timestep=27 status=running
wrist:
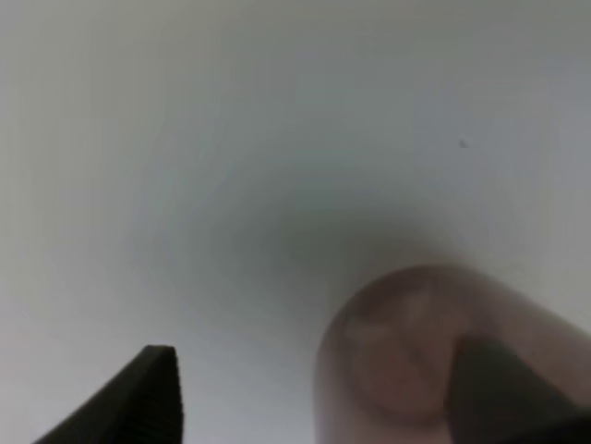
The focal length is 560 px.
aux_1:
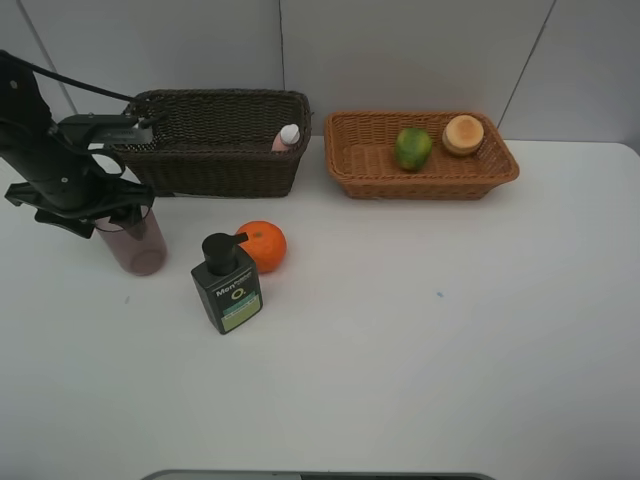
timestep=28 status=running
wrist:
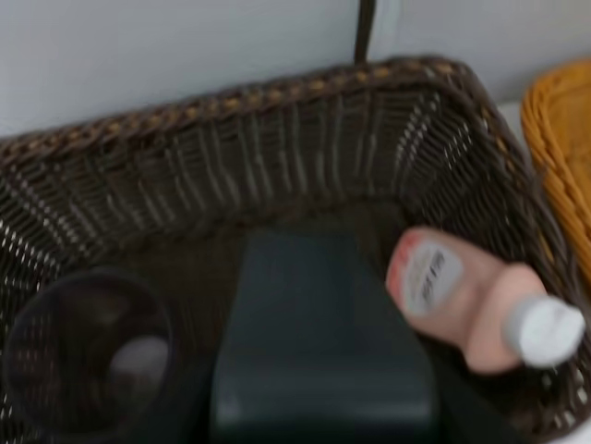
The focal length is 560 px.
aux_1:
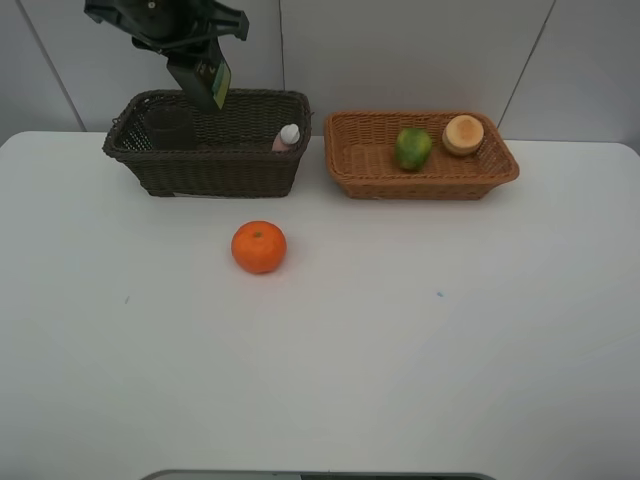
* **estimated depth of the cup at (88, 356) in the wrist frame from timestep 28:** 12.4 in
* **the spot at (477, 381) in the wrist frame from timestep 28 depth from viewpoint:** 11.3 in
